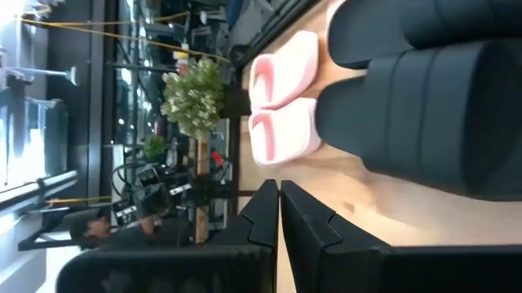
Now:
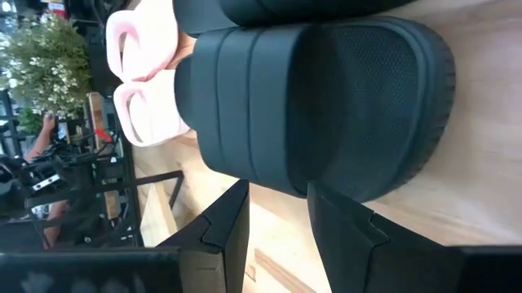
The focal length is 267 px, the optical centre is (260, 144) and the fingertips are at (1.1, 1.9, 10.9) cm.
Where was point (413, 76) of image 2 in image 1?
out of view
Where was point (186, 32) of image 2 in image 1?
[336, 62]
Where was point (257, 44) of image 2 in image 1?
[435, 60]
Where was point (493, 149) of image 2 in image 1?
out of view
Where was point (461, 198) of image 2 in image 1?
out of view
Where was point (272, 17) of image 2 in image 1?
[453, 36]
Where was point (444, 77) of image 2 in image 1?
out of view
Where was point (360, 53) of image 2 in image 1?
out of view
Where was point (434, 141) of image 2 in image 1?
out of view
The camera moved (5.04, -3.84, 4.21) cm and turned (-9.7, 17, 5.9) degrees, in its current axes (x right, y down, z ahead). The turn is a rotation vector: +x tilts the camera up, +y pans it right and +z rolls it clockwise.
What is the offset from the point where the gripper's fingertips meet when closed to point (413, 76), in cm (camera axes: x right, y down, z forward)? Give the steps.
Same point in image 1: out of view, so can't triangulate
Depth by eye: about 10.6 cm
Right of the camera: about 6.2 cm
Down from the camera: about -2.8 cm
Offset = (right, down, depth) - fingertips = (6.2, -2.8, 10.6) - (1.1, 1.9, 10.9) = (5.1, -4.7, -0.3) cm
Would closing now pinch that exact spot? no
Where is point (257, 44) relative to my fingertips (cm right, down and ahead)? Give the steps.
Same point in image 1: (435, 60)
Lens distortion: small
With the camera's turn undone = (435, 60) rotated by (9.7, -17, -5.9) degrees = (335, 9)
Disparity in x = 335 - 257 = 78 px
Pixels from centre = 335 - 260 = 75 px
Depth = (focal length * move right - pixels from centre * move ahead) / disparity = (267 * 5.04 - 75 * 4.21) / 78 = (1345.68 - 315.75) / 78 = 1029.93 / 78 = 13.2 cm
Right of the camera = (x - centre x) * depth / focal length = (257 - 260) * 13.2 / 267 = -0.1 cm
Down from the camera = (y - centre y) * depth / focal length = (44 - 144) * 13.2 / 267 = -4.9 cm
Offset = (right, down, depth) - fingertips = (-0.1, -4.9, 13.2) - (1.1, 1.9, 10.9) = (-1.2, -6.8, 2.3) cm
Would closing now pinch that exact spot? no
